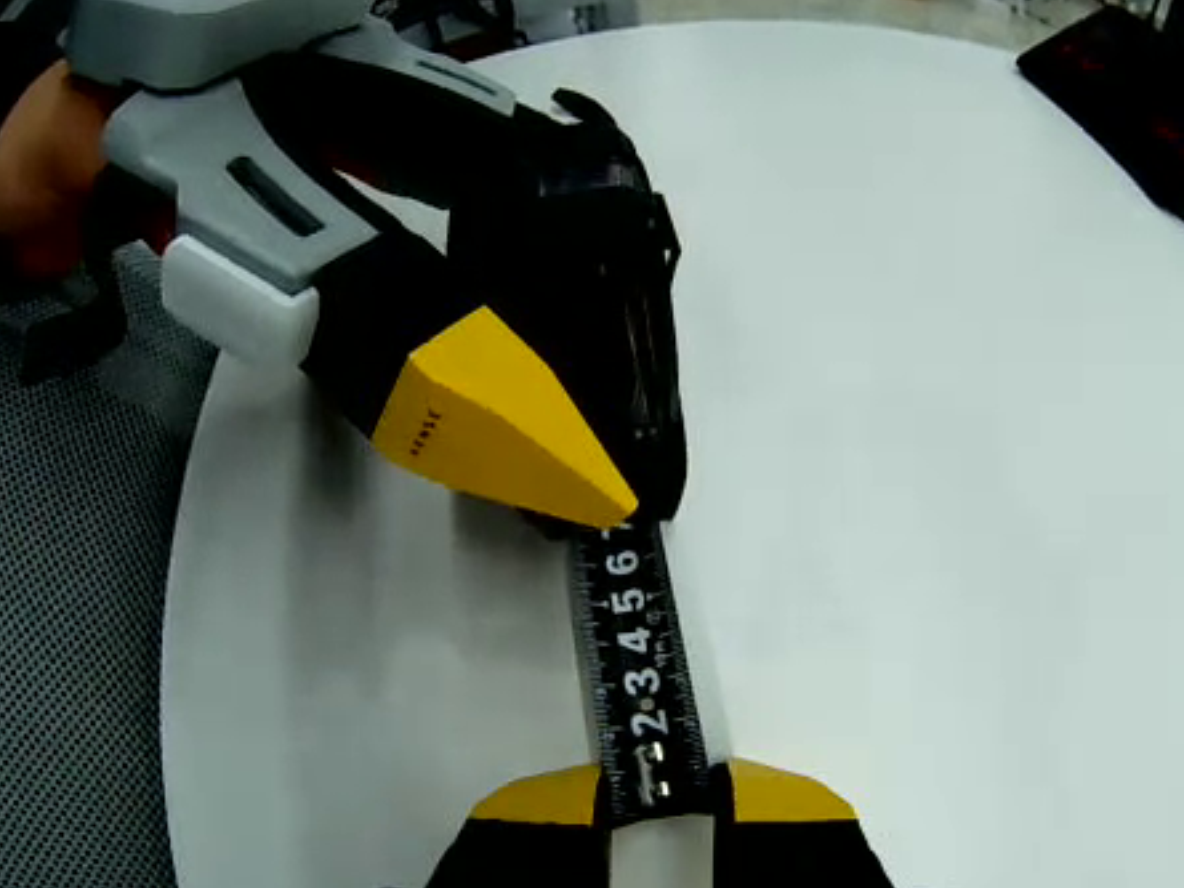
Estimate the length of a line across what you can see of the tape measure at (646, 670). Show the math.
Actual size ≈ 2.2 cm
Edge pixels: (583, 682), (685, 663)
Size in the image = √((685 - 583)² + (682 - 663)²) = 104 px
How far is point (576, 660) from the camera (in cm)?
13.9
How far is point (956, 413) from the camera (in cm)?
16.7
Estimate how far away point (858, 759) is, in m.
0.124
